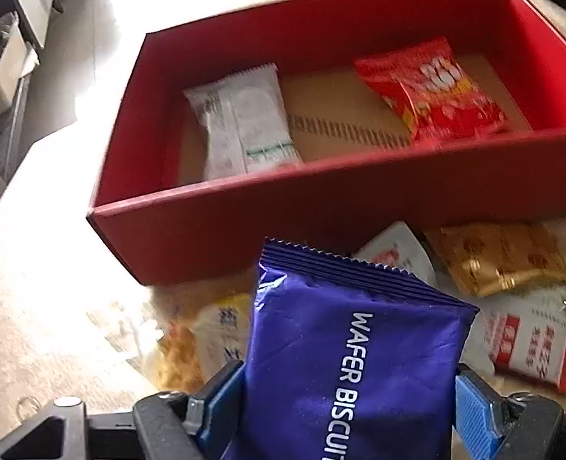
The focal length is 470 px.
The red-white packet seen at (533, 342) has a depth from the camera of 0.196 m.
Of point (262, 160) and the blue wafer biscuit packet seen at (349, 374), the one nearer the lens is the blue wafer biscuit packet seen at (349, 374).
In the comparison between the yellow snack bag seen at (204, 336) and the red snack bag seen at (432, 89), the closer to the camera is the yellow snack bag.
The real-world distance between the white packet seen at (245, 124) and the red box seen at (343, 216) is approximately 0.105 m.
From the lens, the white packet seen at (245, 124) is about 0.292 m away.
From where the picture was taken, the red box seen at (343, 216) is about 0.225 m away.
